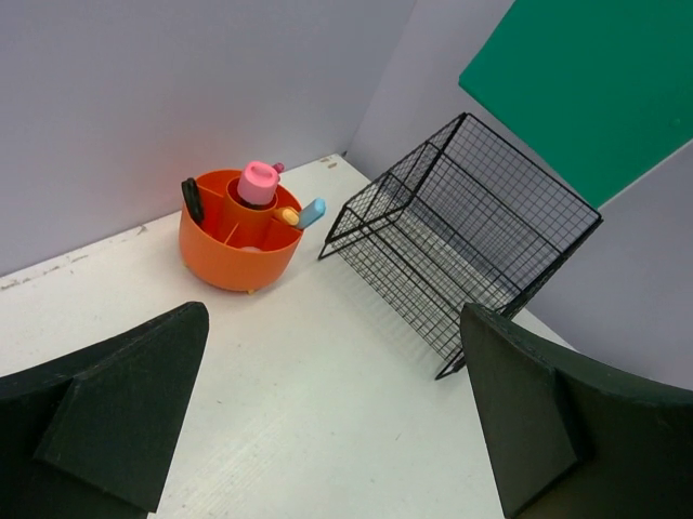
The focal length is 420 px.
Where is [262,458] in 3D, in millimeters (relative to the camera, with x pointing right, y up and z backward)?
(-87, -195, -423)

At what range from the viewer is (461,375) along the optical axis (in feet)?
1.981

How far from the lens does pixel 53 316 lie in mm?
433

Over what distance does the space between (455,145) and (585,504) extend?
0.756m

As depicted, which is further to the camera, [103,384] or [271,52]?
[271,52]

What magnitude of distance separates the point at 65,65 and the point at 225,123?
21.6 centimetres

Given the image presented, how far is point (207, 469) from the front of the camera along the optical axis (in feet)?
1.301

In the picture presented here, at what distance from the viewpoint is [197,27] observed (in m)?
0.427

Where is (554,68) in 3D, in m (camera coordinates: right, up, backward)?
(0.232, 0.222, -0.473)

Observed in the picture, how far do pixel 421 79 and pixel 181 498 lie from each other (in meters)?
0.733

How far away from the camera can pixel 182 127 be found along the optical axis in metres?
0.499

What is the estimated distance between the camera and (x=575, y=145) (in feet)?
1.630

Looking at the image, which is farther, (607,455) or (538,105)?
(538,105)

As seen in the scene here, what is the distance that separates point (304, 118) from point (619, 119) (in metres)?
0.446

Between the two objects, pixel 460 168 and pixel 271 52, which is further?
pixel 460 168

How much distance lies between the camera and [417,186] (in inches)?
31.71

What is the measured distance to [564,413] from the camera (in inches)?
3.12

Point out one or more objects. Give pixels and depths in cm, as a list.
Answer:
- basket (467, 237): 81.9 cm
